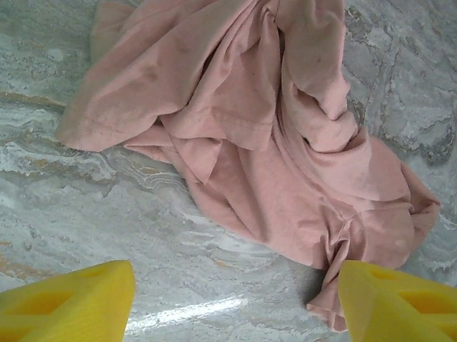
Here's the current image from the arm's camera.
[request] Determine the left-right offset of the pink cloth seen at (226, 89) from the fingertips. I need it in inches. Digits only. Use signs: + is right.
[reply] -0.3
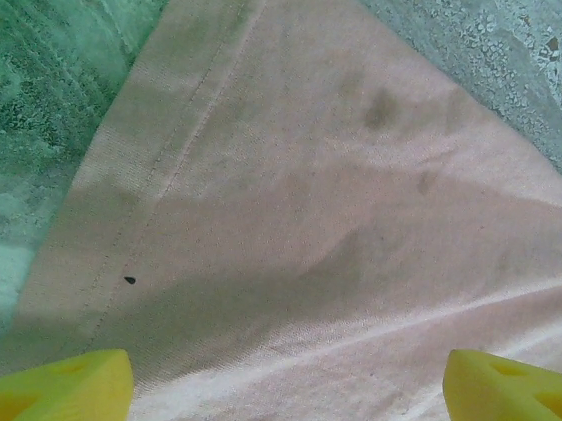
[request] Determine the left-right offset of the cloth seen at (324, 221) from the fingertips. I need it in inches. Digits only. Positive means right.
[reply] +0.5
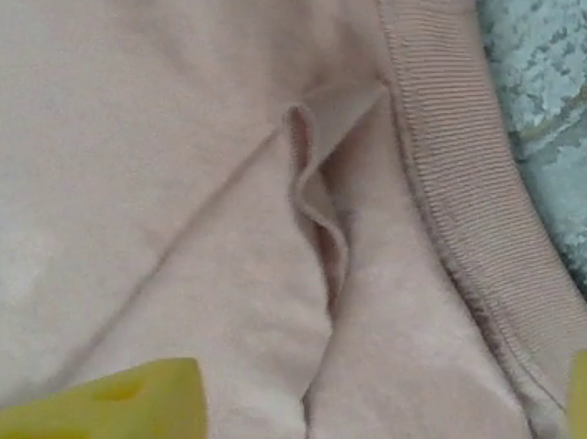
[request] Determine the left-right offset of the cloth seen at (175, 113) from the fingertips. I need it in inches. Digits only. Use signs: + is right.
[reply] -2.2
